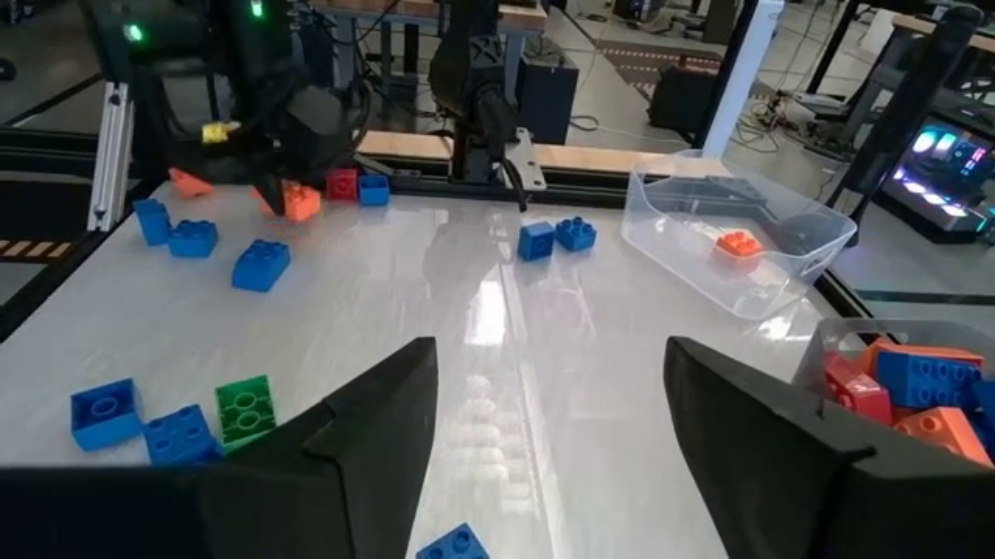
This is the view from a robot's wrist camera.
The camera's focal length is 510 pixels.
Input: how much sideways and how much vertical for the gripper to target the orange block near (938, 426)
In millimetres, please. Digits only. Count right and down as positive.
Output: (247, 129)
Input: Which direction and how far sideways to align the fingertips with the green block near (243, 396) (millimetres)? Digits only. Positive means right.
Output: -175
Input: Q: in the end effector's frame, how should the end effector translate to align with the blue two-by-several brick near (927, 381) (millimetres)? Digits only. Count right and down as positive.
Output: (253, 112)
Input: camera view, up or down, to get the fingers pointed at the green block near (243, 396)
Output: down
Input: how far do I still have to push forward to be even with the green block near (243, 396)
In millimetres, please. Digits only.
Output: 181
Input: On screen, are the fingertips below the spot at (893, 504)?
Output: no
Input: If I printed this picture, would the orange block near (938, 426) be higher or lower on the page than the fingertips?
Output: lower
